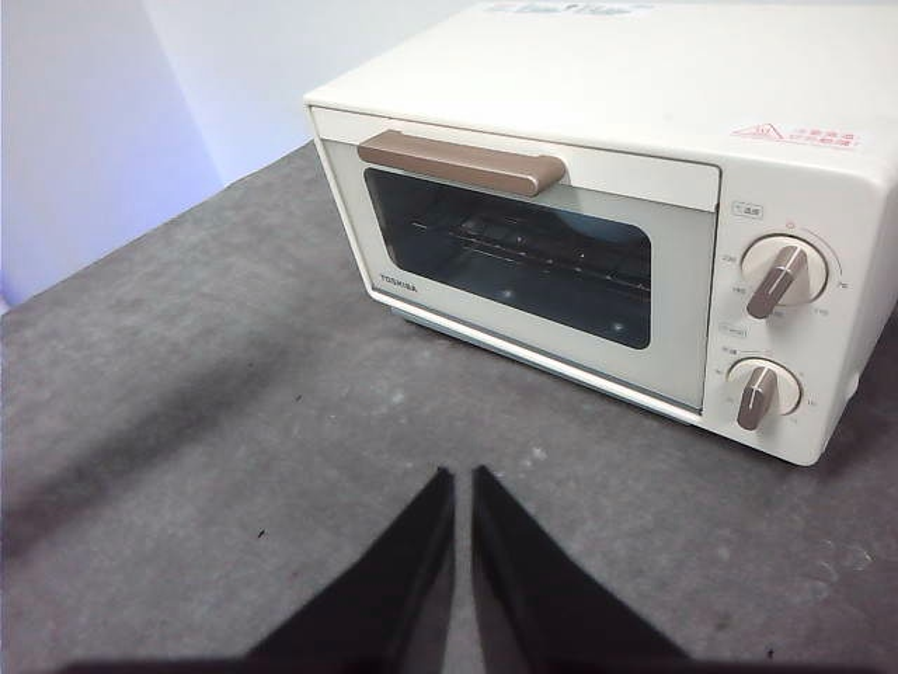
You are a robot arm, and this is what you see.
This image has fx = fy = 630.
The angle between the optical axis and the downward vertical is 51 deg.
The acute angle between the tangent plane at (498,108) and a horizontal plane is 2 deg.
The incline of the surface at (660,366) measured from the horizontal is 87 deg.
